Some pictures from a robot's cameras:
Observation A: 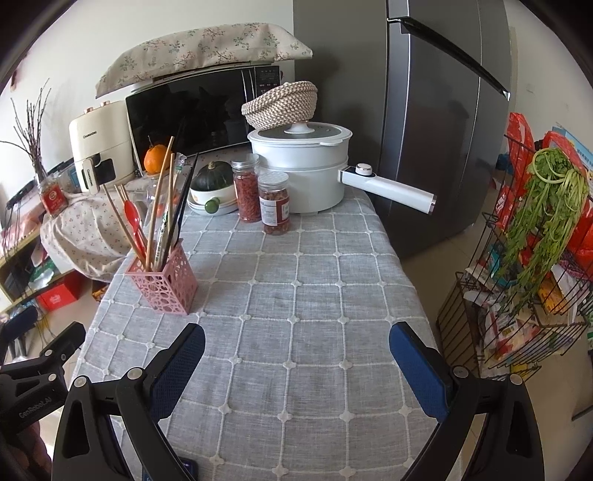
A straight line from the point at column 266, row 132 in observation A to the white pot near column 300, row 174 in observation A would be 143 millimeters long.
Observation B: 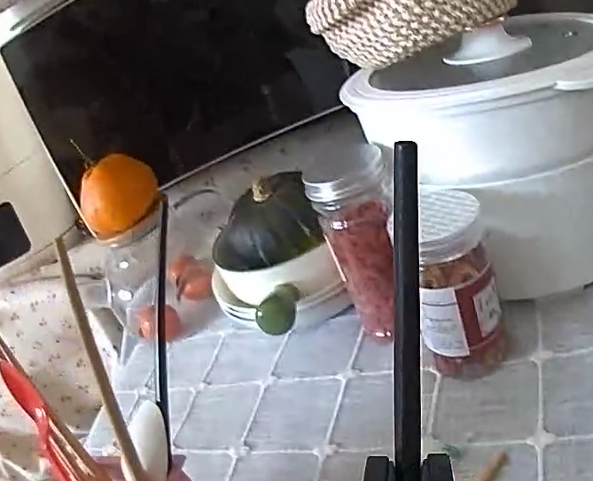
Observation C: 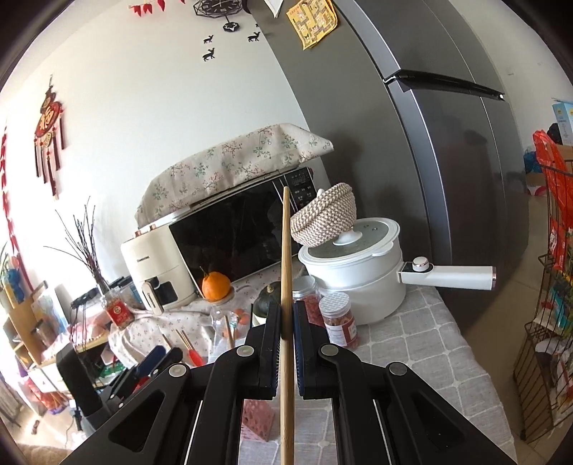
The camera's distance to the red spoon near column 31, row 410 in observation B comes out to 268 millimeters.
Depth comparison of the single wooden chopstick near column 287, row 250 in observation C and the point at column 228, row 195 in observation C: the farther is the point at column 228, row 195 in observation C.
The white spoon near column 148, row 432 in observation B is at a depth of 246 millimeters.
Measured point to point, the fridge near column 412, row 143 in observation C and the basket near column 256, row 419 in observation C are 627 millimeters apart.
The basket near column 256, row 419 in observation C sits 270 millimeters from the camera.
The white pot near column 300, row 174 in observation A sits 431 millimeters from the camera.
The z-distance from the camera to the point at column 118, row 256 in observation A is 605 millimeters.
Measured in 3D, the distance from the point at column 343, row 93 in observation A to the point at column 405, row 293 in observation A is 607 millimeters.
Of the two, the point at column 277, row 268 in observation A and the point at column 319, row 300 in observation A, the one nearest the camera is the point at column 319, row 300 in observation A.
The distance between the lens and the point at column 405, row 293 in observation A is 345 millimeters.
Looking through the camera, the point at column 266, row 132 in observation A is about 454 millimeters away.
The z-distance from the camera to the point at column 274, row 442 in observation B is 378 millimeters.
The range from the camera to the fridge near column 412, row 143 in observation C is 407 millimeters.
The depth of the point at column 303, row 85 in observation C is 702 millimeters.
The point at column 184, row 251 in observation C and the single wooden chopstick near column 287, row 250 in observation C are 534 millimeters apart.
